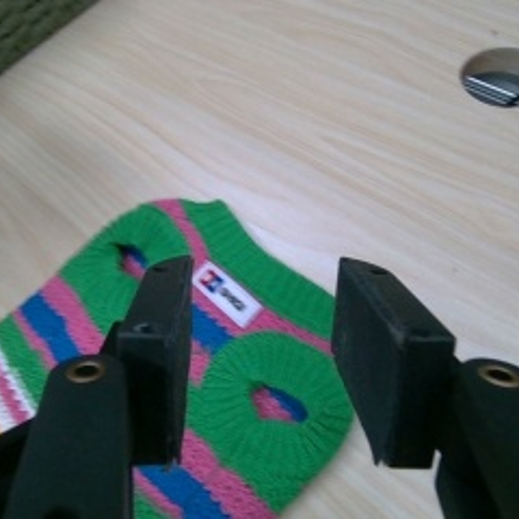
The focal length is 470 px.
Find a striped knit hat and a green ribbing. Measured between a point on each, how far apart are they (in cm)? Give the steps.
Striped knit hat: at (271, 411), depth ≈ 20.5 cm
Green ribbing: at (277, 450), depth ≈ 18.9 cm
Difference across the image ≈ 1.1 cm
Depth difference = 20.5 - 18.9 = 1.6 cm
Total distance = sqrt(difference across the image^2 + depth difference^2) = sqrt(1.1^2 + 1.6^2) = 1.9 cm
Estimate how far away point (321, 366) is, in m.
0.202
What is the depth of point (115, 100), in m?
0.324
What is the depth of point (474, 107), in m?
0.263
